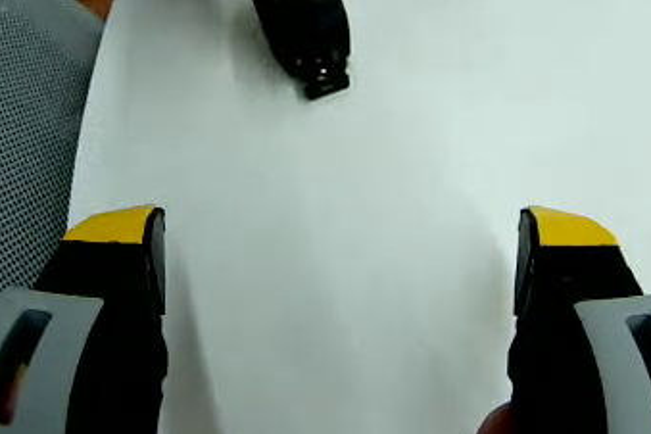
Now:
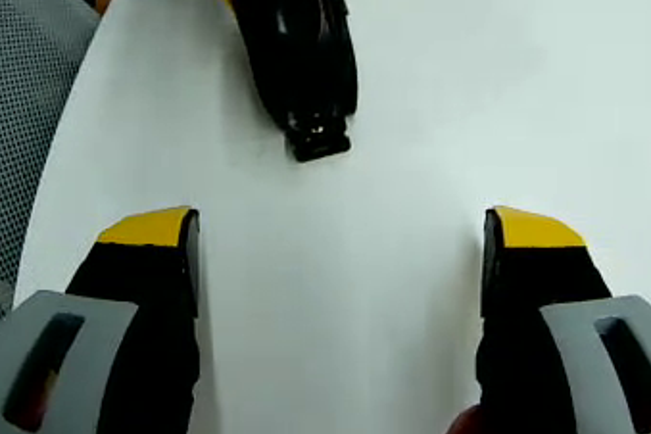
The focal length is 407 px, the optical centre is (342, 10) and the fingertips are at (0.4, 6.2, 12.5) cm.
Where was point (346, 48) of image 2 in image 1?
[338, 5]
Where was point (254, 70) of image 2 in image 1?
[264, 29]
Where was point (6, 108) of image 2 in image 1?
[25, 117]
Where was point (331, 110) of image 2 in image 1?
[332, 55]
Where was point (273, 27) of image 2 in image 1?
out of view
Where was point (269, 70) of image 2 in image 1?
[278, 29]
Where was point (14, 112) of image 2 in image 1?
[33, 120]
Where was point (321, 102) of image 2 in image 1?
[323, 48]
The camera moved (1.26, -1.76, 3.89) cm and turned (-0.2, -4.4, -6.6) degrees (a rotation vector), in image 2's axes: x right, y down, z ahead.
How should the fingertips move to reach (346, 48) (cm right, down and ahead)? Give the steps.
Same point in image 1: (338, 5)
Lens distortion: small
Corrected for the turn = (338, 5) rotated by (0.2, 4.4, 6.6) degrees = (370, 5)
Disparity in y = 5 - 48 = -43 px
Pixels from centre = 5 - 10 = -5 px
Depth = (focal length * move down - pixels from centre * move ahead) / disparity = (407 * (-1.76) - (-5) * 3.89) / (-43) = (-716.32 - (-19.45)) / (-43) = -696.87 / (-43) = 16.2 cm
Right of the camera = (x - centre x) * depth / focal length = (346 - 342) * 16.2 / 407 = 0.2 cm
Down from the camera = (y - centre y) * depth / focal length = (48 - 10) * 16.2 / 407 = 1.5 cm
Offset = (right, down, depth) - fingertips = (0.2, 1.5, 16.2) - (0.4, 6.2, 12.5) = (-0.2, -4.7, 3.7) cm
Between the fingers? no
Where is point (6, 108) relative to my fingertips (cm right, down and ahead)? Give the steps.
Same point in image 1: (25, 117)
Lens distortion: too large to triangulate
Estimated depth ~ 19.8 cm
Right of the camera ~ -22.4 cm
Down from the camera ~ 6.6 cm
Offset = (right, down, depth) - fingertips = (-22.4, 6.6, 19.8) - (0.4, 6.2, 12.5) = (-22.8, 0.4, 7.3) cm
Between the fingers? no
